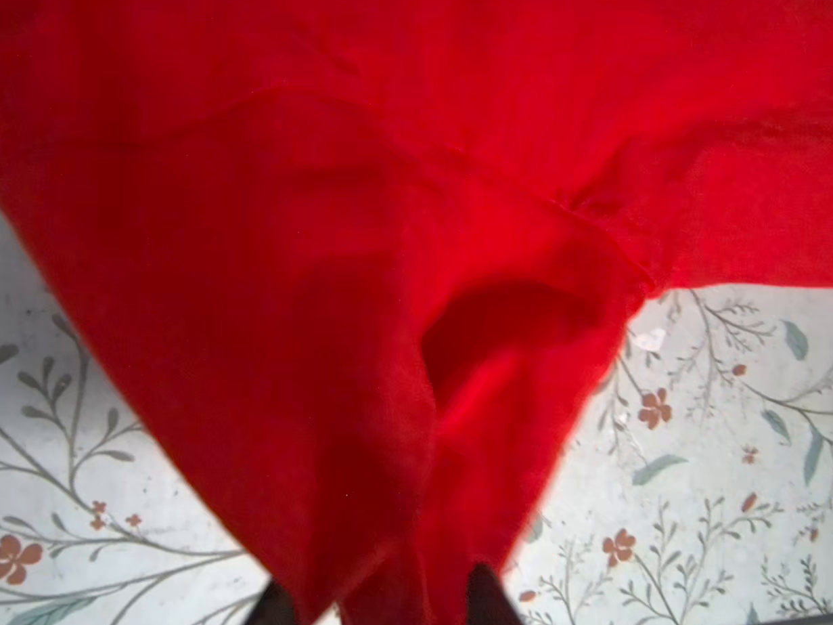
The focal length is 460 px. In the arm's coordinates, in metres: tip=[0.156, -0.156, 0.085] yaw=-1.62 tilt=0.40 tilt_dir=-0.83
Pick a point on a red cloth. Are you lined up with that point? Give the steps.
Red cloth: pixel (358, 163)
Where the gripper would land: (316, 448)
Error right in the picture ≈ 0.012 m
Error up in the picture ≈ 0.088 m
Picture right, in the arm's axes = (cos(yaw), sin(yaw)) = (cos(-1.62), sin(-1.62)) = (-0.049, -0.999)
Picture up, in the arm's axes = (-sin(yaw), cos(yaw)) = (0.999, -0.049)
Move = error right × picture right + error up × picture up = 0.012 × (-0.049, -0.999) + 0.088 × (0.999, -0.049) = (0.087, -0.016) m
Goal = tip + move = (0.156, -0.156) + (0.087, -0.016) = (0.243, -0.172) m
Length of the move = √(0.087² + (-0.016)²) = 0.088 m
Lined up (within 0.02 m)? 0.088 ≥ 0.02, so no
